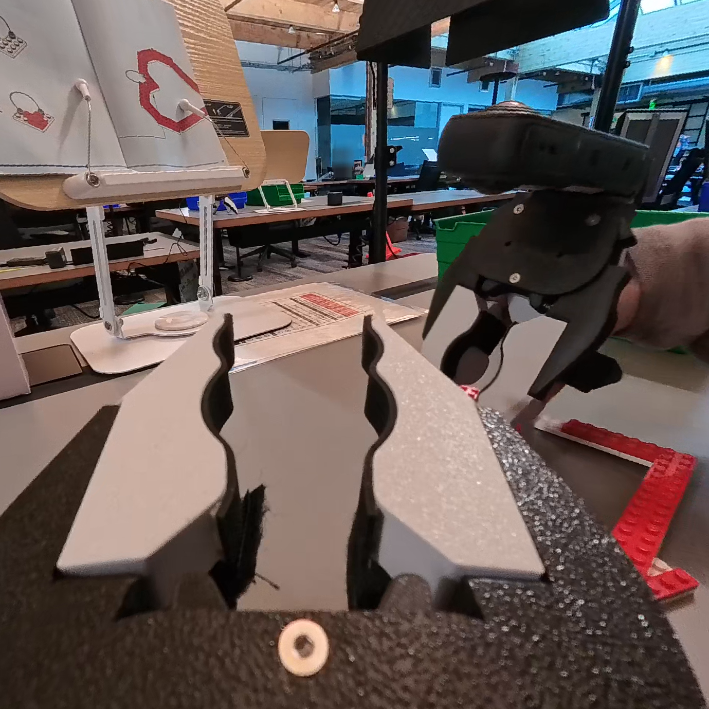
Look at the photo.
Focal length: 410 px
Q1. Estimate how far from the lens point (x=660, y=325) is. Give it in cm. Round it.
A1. 26cm

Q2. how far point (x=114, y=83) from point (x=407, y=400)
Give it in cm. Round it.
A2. 42cm

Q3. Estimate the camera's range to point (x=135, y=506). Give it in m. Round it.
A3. 0.07m

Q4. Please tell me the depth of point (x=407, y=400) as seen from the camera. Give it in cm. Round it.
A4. 10cm

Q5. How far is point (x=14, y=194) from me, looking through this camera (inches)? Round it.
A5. 11in

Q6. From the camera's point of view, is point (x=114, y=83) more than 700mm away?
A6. no

